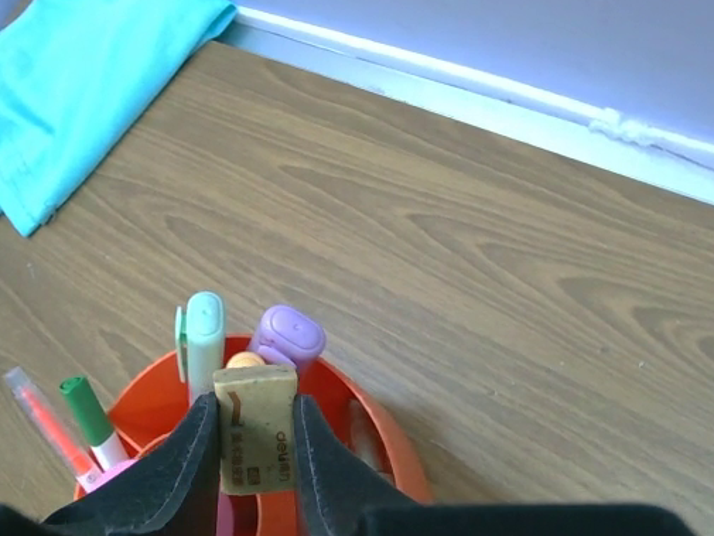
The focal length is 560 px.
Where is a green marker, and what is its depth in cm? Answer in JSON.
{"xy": [94, 420], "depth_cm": 23.8}
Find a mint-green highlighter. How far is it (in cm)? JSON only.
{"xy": [200, 328], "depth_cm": 20.0}
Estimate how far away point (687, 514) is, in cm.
23.4
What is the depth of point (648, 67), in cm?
26.4
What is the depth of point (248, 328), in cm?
34.8
